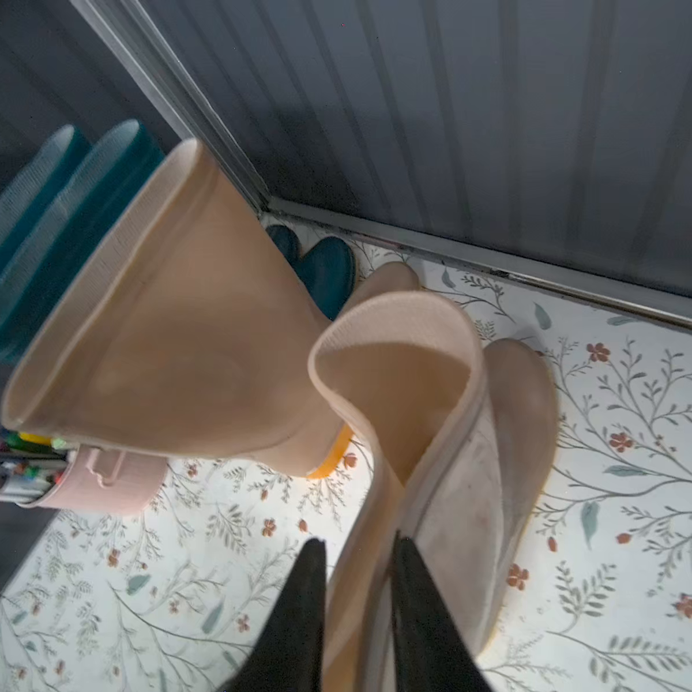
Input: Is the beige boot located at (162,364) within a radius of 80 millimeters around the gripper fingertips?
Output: No.
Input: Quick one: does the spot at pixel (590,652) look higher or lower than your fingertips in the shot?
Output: Lower.
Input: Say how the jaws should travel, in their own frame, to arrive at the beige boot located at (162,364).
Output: Left: 118 millimeters; down: 25 millimeters; forward: 133 millimeters.
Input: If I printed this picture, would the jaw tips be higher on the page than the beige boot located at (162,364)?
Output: No.
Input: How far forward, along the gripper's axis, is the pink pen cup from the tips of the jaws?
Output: Roughly 237 millimeters.
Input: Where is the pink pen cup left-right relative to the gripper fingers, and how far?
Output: Left: 264 millimeters.
